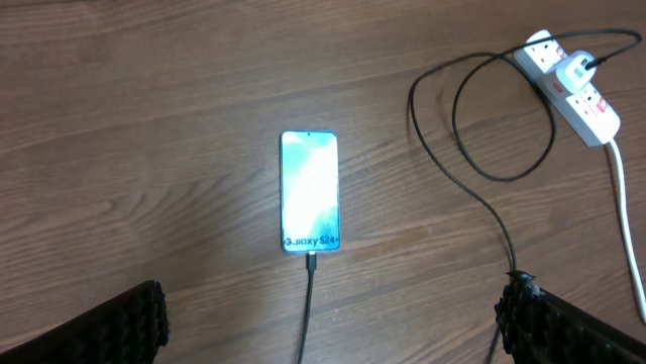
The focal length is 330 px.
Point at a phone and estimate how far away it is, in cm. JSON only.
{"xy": [310, 211], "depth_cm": 42.6}
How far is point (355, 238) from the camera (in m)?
0.444
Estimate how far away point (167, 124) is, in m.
0.413
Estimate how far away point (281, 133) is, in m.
0.440
